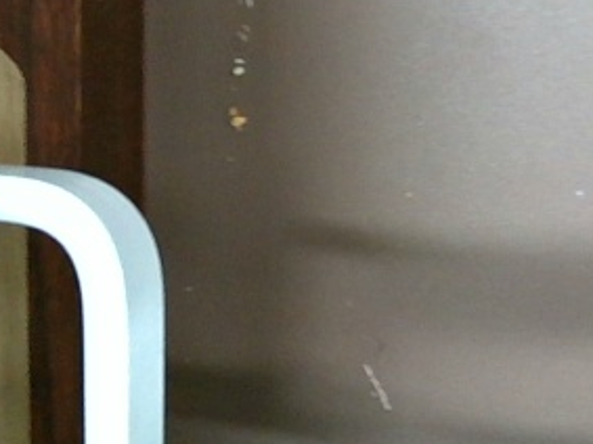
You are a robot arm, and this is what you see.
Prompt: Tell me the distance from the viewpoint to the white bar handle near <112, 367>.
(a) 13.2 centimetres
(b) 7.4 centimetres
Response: (a) 13.2 centimetres

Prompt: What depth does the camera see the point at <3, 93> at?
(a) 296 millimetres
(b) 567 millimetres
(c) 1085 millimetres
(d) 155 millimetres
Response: (d) 155 millimetres

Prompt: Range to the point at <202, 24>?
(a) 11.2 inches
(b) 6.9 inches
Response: (a) 11.2 inches

